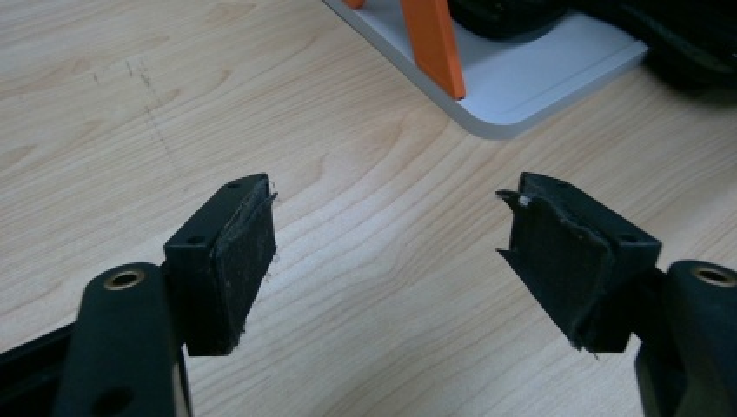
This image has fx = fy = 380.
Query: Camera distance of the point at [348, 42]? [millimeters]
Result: 261 mm
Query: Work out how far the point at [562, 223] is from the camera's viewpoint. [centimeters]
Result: 8.4 cm
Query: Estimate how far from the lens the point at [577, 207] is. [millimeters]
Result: 85 mm
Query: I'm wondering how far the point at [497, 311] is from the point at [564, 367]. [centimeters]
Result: 3.2 cm
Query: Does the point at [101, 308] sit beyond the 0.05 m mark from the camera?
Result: yep
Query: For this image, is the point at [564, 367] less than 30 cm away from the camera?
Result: yep
